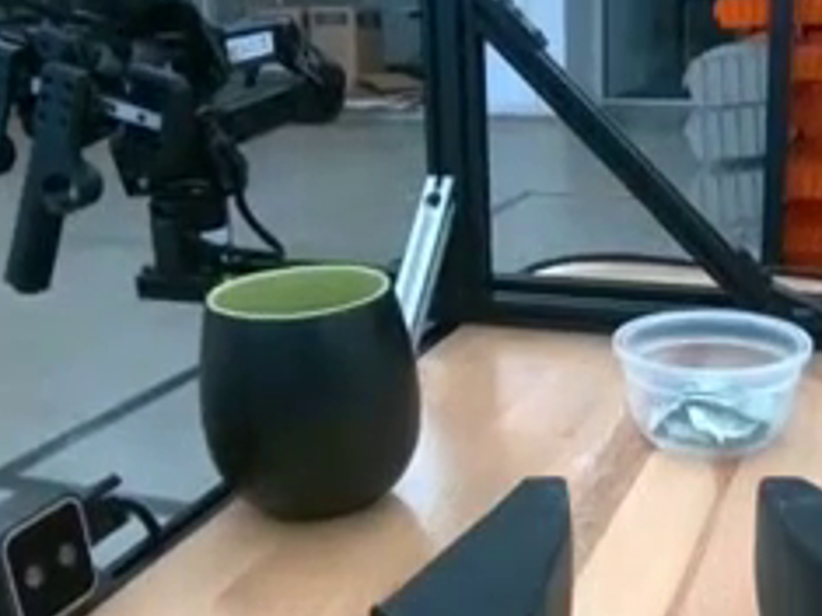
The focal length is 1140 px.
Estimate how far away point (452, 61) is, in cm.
75.4
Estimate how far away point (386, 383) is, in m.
0.508
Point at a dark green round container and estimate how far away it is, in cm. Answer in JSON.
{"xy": [306, 337], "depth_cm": 48.3}
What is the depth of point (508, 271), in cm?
91.8
